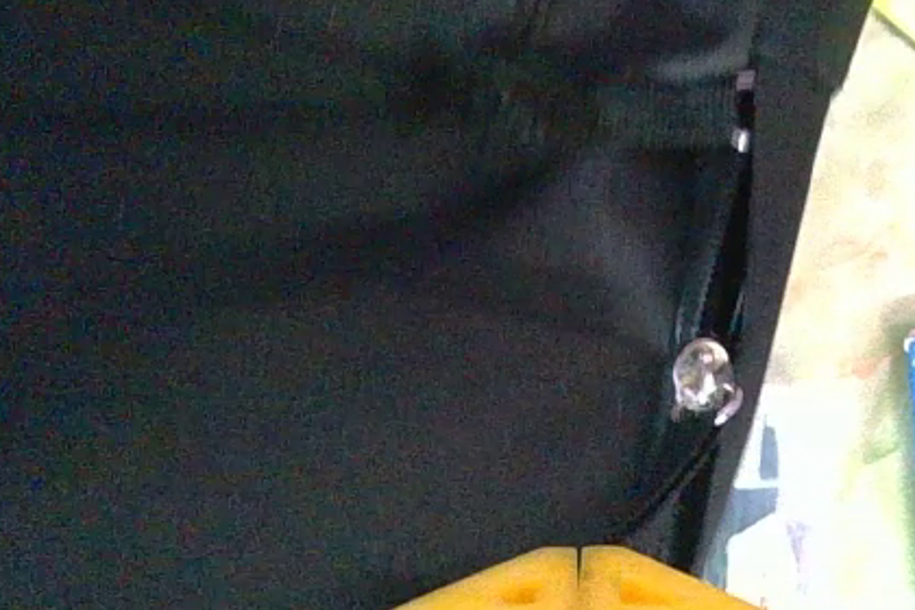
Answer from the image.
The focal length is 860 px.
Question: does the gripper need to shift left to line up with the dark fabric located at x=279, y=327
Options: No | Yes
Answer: Yes

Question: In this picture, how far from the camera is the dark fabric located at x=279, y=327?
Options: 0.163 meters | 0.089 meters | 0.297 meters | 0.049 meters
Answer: 0.163 meters

